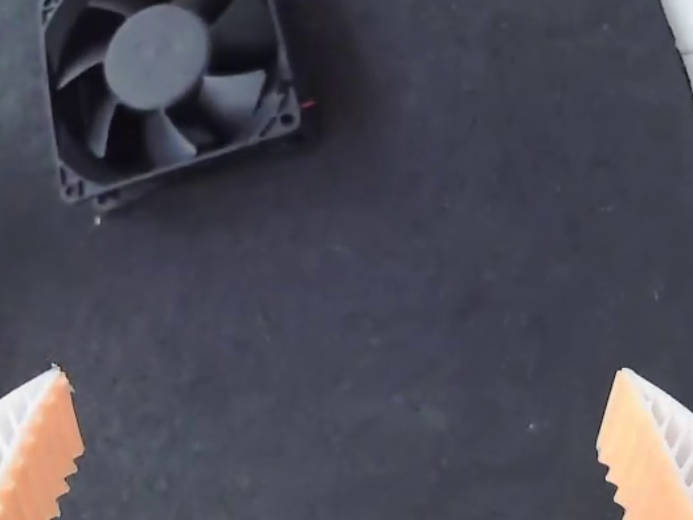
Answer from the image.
<question>How far is the cooling fan @ (169, 70) from where the picture was taken? I need it in centimeters. Digits only.</question>
<answer>24.8</answer>
<question>How far is the spot at pixel (545, 119) from where the picture was taken? I need it in centimeters. Digits only.</question>
<answer>26.6</answer>
<question>How far is the spot at pixel (181, 86) from where the picture was taken? I need it in centimeters. Digits only.</question>
<answer>24.7</answer>
<question>How far is the spot at pixel (413, 118) from where the picture was taken? I need it in centimeters. Digits only.</question>
<answer>27.1</answer>
<question>How far is the spot at pixel (50, 218) from where the picture was taken? I need it in centimeters. Digits only.</question>
<answer>28.3</answer>
<question>How far is the spot at pixel (337, 371) from where the picture was taken? I need it in centimeters. Digits only.</question>
<answer>26.8</answer>
